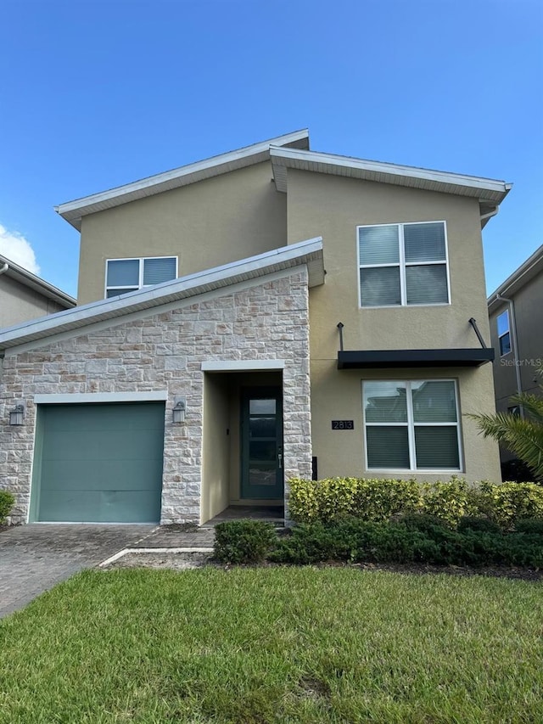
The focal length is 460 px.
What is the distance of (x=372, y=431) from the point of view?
9703mm

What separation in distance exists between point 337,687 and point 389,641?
81 cm

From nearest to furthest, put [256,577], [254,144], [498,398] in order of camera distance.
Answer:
[256,577]
[254,144]
[498,398]

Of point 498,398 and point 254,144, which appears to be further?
point 498,398

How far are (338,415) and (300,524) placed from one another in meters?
3.04

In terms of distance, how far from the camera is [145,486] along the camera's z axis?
8.83 m

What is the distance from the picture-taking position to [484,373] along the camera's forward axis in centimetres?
959

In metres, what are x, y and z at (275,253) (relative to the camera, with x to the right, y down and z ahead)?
(0.07, -2.10, 8.81)

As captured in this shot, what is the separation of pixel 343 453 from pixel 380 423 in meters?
1.02

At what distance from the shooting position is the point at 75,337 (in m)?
9.34

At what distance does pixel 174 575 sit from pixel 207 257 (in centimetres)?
851

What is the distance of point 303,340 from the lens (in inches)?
348

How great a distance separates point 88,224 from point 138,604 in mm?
11082

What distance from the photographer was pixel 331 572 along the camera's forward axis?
5.53m

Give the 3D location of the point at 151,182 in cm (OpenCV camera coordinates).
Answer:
(-325, -484, 1233)

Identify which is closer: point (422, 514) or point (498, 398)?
point (422, 514)

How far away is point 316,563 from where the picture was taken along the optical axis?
609cm

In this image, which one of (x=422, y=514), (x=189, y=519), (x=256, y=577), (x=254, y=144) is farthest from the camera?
(x=254, y=144)

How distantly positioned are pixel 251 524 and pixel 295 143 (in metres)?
10.6

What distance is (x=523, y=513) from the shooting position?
7461mm

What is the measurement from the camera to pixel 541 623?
4039mm

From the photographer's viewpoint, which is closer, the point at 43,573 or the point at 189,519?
the point at 43,573

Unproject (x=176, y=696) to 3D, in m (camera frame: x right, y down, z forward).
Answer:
(-0.62, 2.19, 2.98)
